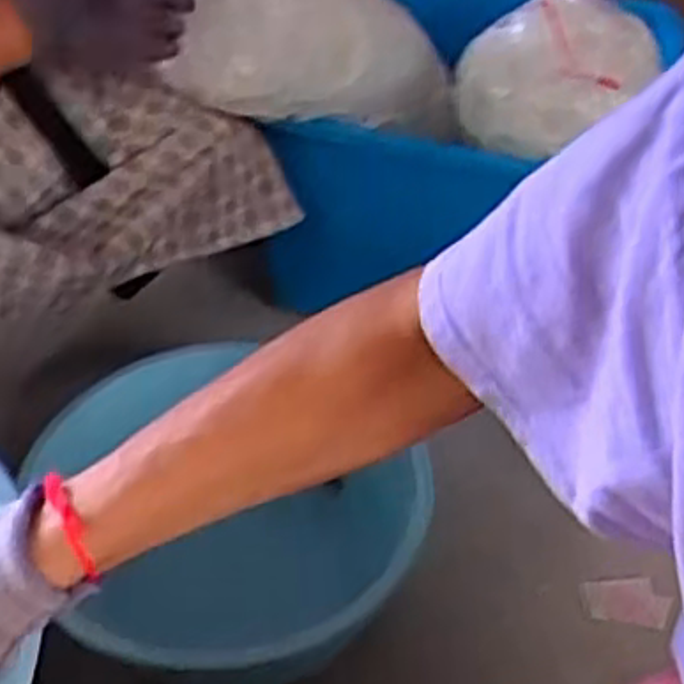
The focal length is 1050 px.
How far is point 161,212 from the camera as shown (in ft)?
3.583

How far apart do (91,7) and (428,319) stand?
75.9 centimetres

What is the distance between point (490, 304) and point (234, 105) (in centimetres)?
82.5

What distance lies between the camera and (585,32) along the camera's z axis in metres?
1.051

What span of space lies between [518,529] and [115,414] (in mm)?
444

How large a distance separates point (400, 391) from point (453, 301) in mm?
72

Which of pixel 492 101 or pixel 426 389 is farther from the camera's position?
pixel 492 101

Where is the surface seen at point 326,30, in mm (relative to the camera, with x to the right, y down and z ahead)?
(-17, -337, 1165)

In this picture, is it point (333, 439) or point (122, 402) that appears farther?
point (122, 402)

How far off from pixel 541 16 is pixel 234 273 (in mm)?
618

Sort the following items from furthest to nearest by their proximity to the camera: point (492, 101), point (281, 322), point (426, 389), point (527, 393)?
point (281, 322)
point (492, 101)
point (426, 389)
point (527, 393)

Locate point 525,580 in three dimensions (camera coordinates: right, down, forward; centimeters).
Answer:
(18.2, 23.7, 103.1)

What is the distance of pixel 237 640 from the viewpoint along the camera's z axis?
868 millimetres

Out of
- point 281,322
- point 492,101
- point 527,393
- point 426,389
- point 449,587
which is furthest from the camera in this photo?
point 281,322

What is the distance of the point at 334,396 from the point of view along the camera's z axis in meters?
0.457

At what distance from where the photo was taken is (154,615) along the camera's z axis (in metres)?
0.848

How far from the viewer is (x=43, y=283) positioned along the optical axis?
0.999 metres

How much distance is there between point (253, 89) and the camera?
113.9 cm

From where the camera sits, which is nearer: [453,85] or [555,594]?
[555,594]

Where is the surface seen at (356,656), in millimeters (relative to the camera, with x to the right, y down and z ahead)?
(13, 294, 975)

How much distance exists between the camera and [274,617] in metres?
0.881

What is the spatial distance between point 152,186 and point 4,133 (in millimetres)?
199

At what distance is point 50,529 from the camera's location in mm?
470
